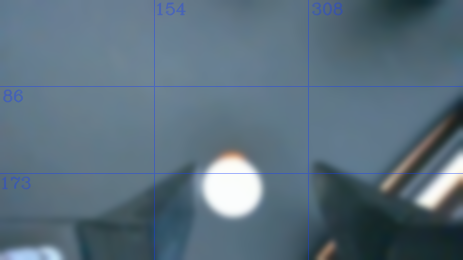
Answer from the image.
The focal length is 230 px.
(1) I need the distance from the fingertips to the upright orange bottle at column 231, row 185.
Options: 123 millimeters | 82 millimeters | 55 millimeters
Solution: 82 millimeters
